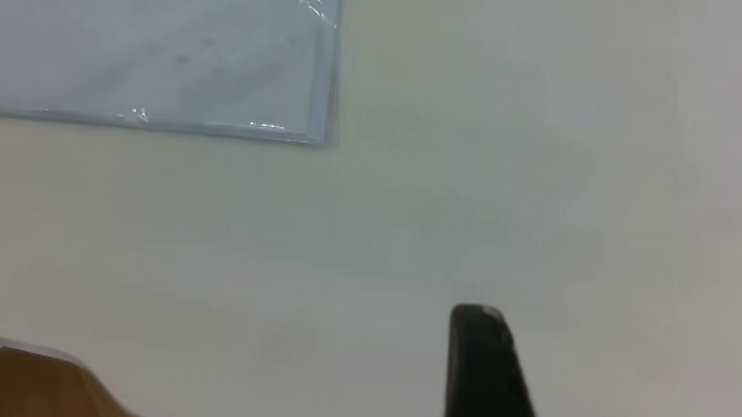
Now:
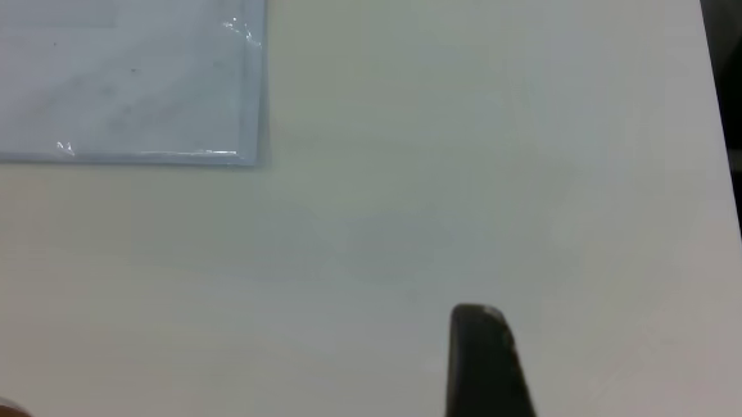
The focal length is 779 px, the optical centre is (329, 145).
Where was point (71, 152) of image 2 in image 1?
[144, 118]
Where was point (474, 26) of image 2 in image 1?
[553, 20]
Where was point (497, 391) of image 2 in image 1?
on the gripper
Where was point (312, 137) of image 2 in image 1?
[380, 122]
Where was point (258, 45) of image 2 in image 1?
[332, 25]
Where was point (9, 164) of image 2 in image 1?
[84, 125]
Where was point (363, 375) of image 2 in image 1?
[416, 363]
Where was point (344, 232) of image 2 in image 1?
[406, 219]
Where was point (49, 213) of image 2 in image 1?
[119, 176]
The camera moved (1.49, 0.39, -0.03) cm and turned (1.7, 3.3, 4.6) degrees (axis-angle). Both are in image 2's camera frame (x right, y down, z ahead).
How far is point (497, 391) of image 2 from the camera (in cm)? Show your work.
In image 1: it moves with the camera, so can't triangulate
Depth by eye ≈ 9.7 cm
